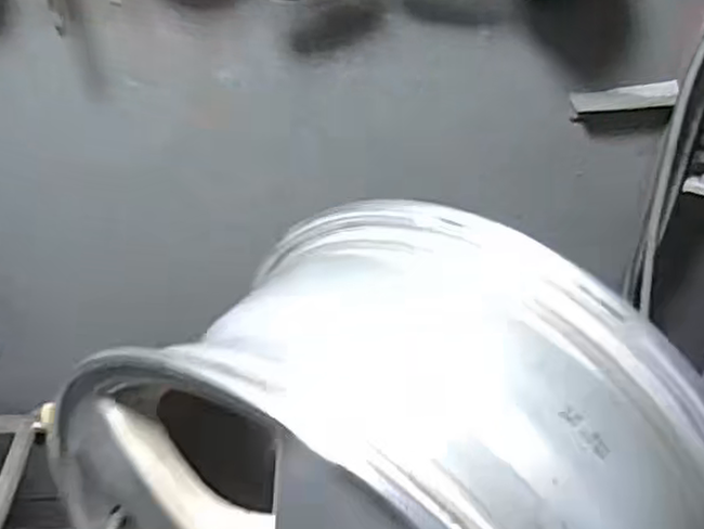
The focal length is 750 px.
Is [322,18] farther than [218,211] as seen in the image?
No

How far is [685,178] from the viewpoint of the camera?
0.88 m

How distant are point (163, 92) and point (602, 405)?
58.5 centimetres

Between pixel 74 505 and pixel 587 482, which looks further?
pixel 74 505

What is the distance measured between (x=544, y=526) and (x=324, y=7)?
0.54 m

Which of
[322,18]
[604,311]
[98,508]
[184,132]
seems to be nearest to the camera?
[604,311]

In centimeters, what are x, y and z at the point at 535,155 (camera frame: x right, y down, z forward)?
(21.5, -12.8, 86.1)

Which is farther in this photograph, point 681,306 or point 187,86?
point 681,306

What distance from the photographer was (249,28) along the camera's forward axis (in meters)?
0.75

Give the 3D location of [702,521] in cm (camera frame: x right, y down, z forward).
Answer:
(19.1, 14.0, 40.2)

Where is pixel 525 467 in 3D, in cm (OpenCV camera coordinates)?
(8.5, 9.9, 36.3)

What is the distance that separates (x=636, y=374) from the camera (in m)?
0.40

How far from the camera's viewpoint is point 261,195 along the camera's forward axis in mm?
870

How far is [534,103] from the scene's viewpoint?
0.82 meters

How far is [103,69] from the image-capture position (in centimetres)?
78.0

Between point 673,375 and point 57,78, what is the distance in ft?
2.17

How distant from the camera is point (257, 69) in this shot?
783 millimetres

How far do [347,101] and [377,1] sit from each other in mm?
127

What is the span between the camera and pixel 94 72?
782 mm

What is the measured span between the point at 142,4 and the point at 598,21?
1.494 feet

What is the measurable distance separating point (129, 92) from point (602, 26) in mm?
497

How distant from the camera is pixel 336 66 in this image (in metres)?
0.78

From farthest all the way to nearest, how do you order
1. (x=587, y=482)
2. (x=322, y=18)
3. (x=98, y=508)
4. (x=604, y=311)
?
1. (x=322, y=18)
2. (x=98, y=508)
3. (x=604, y=311)
4. (x=587, y=482)
